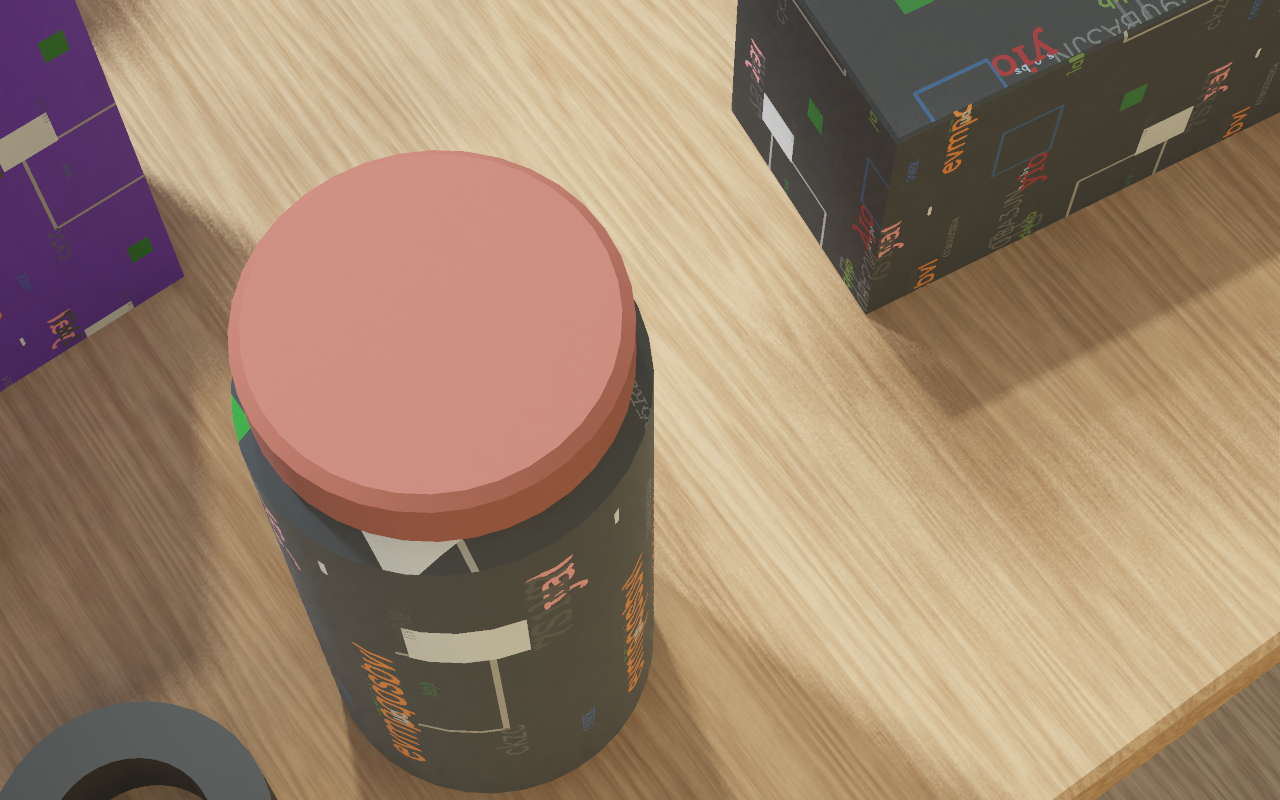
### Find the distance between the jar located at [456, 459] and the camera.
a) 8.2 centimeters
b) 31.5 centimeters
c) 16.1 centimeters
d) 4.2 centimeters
b) 31.5 centimeters

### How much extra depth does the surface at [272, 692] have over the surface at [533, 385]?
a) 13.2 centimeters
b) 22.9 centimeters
a) 13.2 centimeters

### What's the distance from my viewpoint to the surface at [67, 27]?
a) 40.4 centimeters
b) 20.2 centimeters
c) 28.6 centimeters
a) 40.4 centimeters

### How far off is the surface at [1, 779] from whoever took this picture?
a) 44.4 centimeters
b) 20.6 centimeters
a) 44.4 centimeters

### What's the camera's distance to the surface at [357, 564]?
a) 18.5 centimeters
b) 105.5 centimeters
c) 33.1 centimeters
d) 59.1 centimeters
c) 33.1 centimeters

